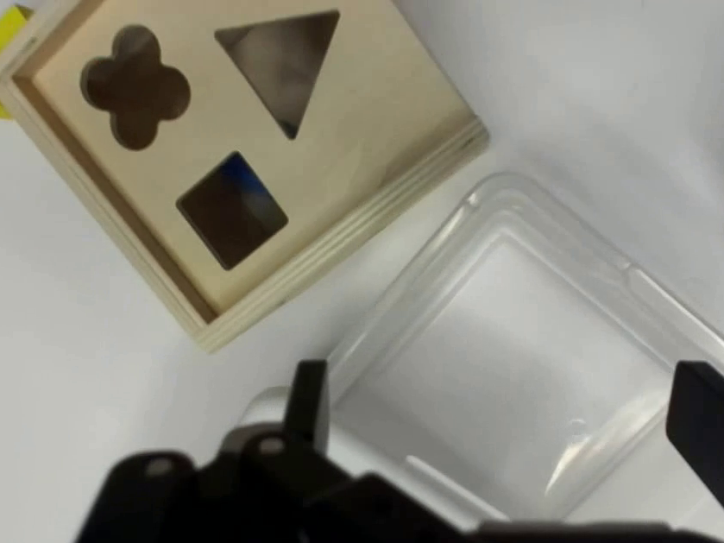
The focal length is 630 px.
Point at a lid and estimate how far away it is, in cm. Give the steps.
Pixel: (504, 363)
Opposite edges: (474, 512), (663, 288)
Size in pixels = √((663 − 474)² + (512 − 288)²) = 293 px
Real size ≈ 17.9 cm
Depth = focal length × real size / size in pixels = 630 × 17.9 / 293 = 38.5 cm
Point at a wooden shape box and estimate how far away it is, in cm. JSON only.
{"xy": [239, 179], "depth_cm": 25.1}
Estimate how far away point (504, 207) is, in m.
0.36
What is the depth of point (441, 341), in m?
0.39
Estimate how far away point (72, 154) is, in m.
0.25
